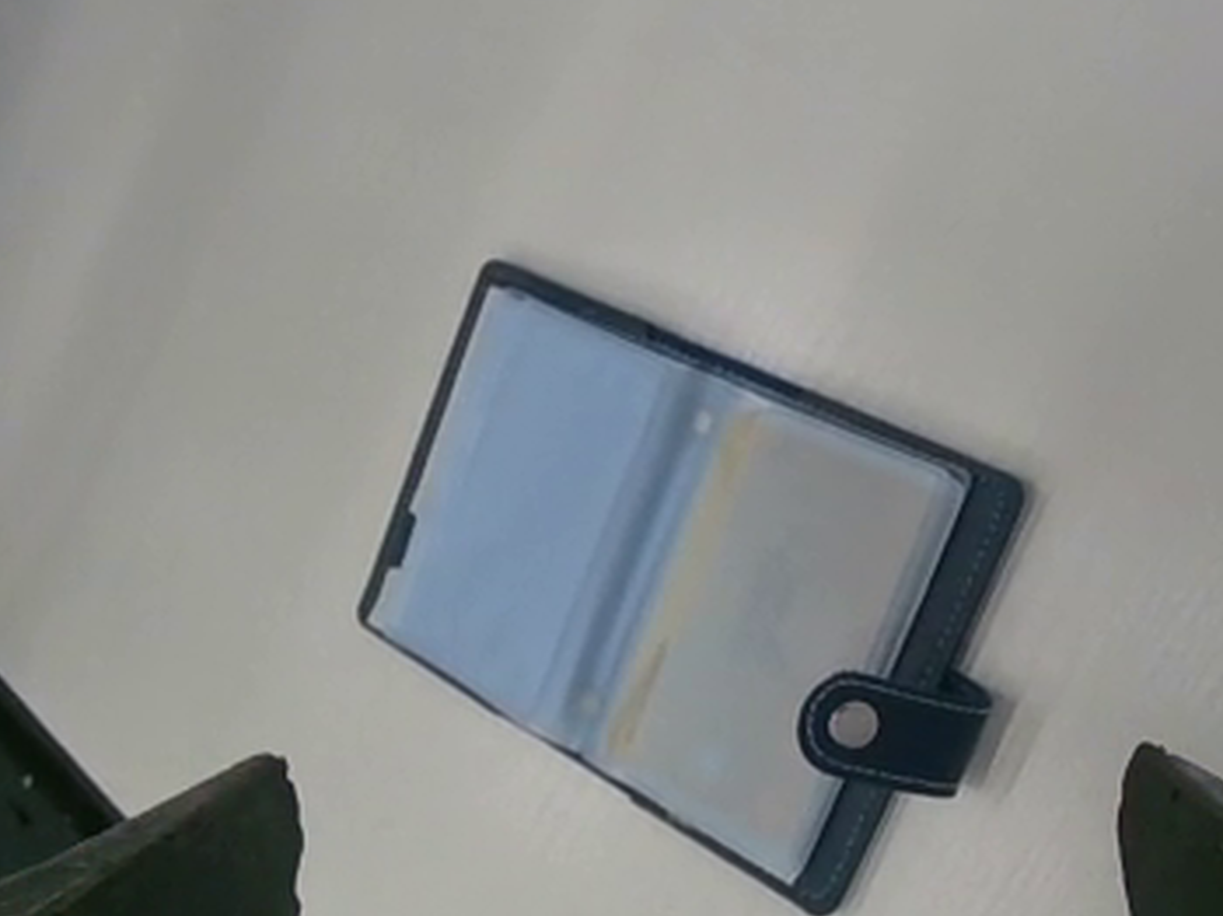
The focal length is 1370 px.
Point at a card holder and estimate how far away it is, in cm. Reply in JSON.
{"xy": [665, 554], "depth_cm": 32.0}
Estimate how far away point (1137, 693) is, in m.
0.273
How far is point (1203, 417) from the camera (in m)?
0.270
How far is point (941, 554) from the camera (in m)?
0.289
